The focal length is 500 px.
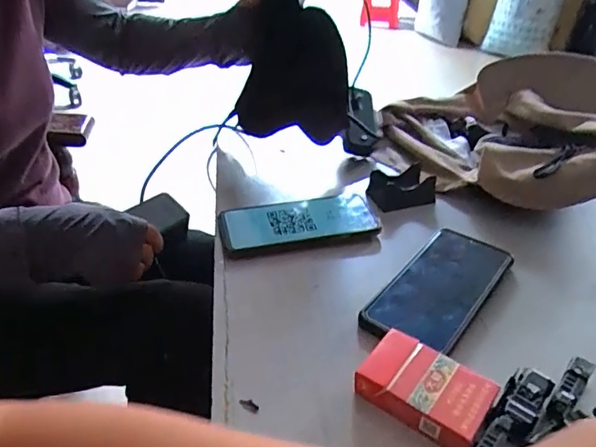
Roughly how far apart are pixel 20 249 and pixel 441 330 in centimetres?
40.1

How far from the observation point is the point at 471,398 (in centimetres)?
34.6

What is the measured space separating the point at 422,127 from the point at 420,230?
0.761ft

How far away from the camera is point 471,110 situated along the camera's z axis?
731 mm

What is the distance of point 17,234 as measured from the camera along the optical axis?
0.48m

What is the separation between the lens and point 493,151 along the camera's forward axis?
0.56 metres

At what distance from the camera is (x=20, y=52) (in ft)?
2.14

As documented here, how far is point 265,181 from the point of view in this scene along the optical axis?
0.75 m

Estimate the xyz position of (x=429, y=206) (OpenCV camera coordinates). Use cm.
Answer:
(15.3, -2.0, 58.0)

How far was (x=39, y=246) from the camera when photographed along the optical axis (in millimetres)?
490

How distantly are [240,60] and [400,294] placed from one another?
15.92 inches

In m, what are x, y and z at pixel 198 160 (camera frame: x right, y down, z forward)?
(-0.149, -0.095, 0.746)

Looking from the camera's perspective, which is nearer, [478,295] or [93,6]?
[478,295]

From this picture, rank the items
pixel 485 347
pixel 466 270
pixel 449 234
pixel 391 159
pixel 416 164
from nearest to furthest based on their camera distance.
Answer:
pixel 485 347
pixel 466 270
pixel 449 234
pixel 416 164
pixel 391 159

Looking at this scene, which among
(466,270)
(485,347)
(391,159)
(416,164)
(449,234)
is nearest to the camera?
(485,347)

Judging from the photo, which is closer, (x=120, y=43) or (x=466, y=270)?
(x=466, y=270)

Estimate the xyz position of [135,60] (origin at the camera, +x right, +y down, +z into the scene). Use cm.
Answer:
(-25.0, -25.0, 76.4)

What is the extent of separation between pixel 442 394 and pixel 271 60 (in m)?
0.51

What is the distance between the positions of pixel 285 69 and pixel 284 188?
0.17 meters

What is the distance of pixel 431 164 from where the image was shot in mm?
621

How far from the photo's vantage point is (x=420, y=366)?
1.189 feet

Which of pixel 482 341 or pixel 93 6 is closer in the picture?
pixel 482 341

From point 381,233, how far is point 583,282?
8.05 inches
